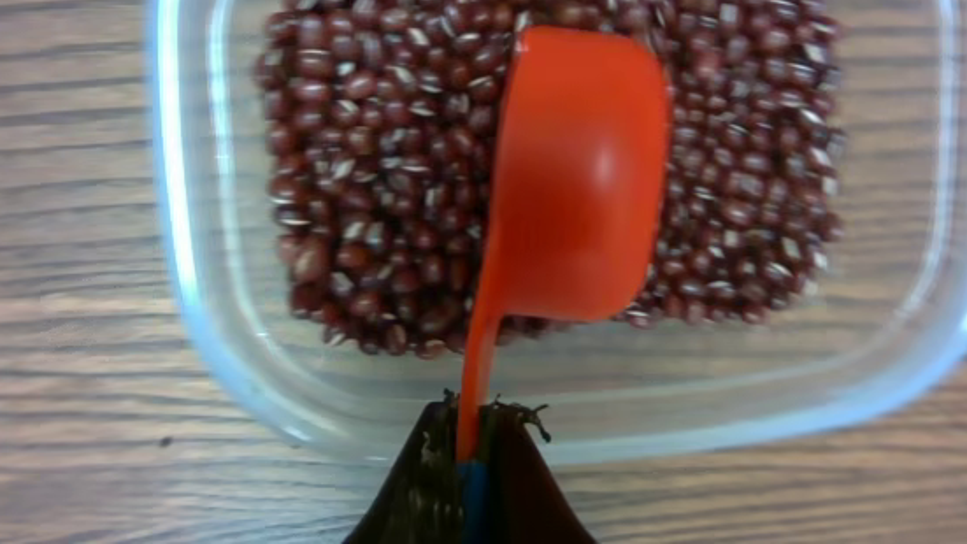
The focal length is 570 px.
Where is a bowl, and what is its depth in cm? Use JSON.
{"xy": [671, 388], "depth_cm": 18.5}
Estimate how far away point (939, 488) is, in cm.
19.9
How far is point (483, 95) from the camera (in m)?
0.125
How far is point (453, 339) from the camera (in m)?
0.132
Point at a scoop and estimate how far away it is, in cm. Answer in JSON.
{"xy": [585, 120], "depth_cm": 9.7}
